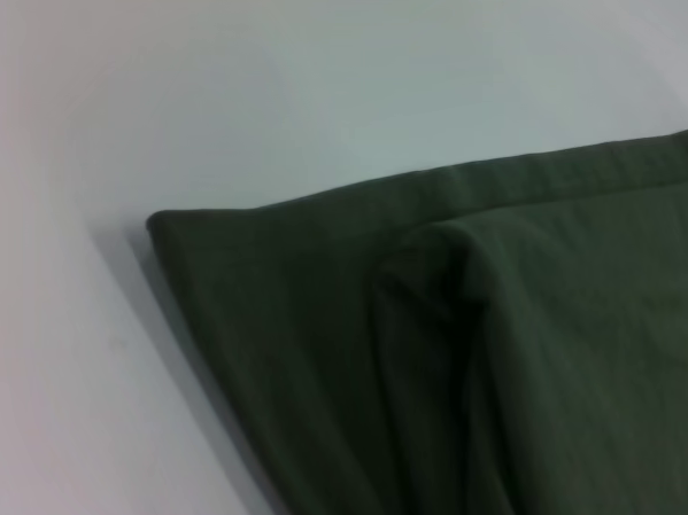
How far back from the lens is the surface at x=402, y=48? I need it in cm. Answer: The camera is 33.2 cm from the surface at x=402, y=48.
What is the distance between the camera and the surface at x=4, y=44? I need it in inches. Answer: Estimated at 8.8 in.
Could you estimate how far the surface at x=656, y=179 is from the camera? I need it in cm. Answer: That's 37.9 cm.
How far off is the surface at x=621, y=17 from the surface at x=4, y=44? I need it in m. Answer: The distance is about 0.396 m.
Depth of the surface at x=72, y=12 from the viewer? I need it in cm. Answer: It's about 24.5 cm away.
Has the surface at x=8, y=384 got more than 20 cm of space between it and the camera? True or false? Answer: false
